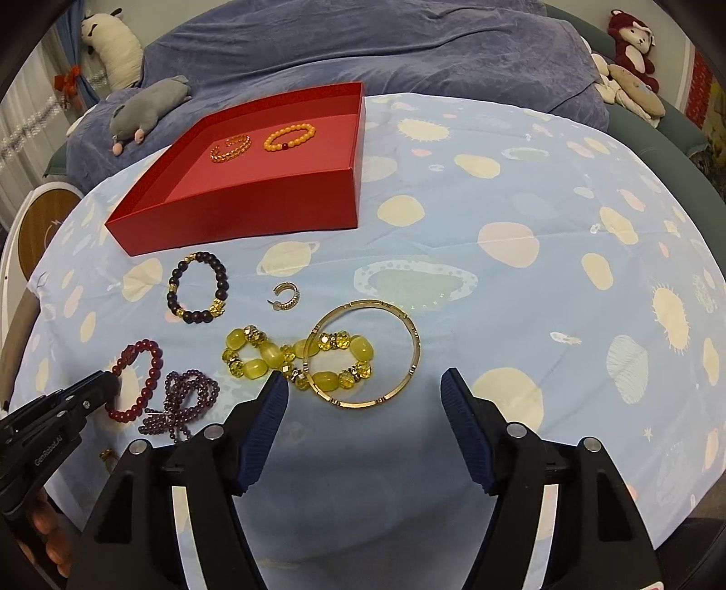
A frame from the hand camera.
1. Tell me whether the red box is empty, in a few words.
No, it isn't empty.
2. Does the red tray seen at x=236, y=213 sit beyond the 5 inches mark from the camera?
yes
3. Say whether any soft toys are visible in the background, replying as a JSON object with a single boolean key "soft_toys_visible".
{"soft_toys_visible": true}
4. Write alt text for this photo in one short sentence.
Black gripper jaws reach over a patterned blue tablecloth scattered with bracelets and other jewellery, near an open red box.
